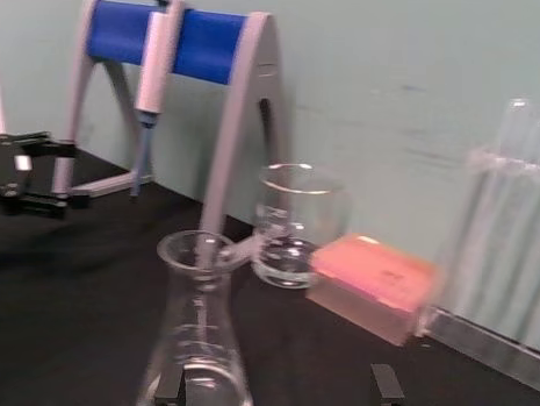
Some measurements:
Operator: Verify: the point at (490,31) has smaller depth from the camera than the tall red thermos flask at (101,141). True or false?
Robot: not in view
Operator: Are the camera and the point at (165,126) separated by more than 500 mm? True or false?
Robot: true
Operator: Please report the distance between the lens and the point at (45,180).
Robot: ~712 mm
